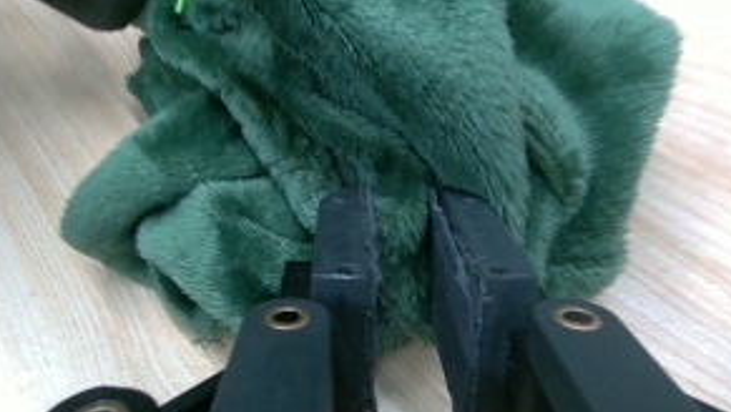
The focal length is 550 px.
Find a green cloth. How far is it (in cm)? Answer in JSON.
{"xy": [405, 51], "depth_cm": 10.8}
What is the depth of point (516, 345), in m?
0.07
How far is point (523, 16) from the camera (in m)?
0.12
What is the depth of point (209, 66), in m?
0.14
